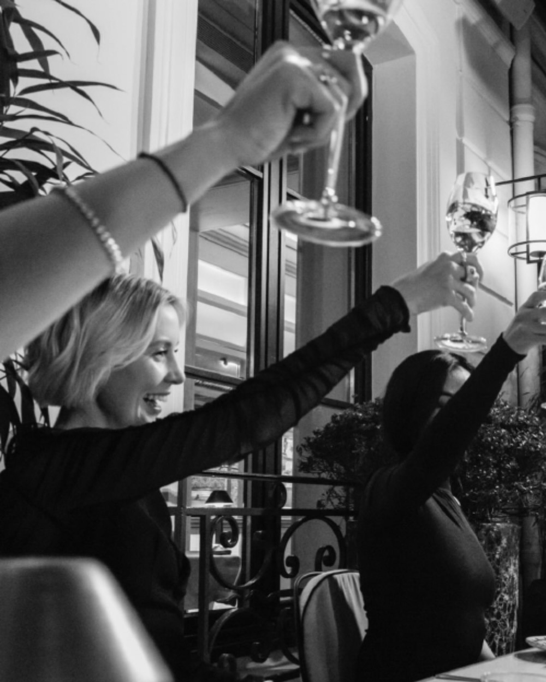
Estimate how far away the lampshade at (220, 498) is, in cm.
303.7
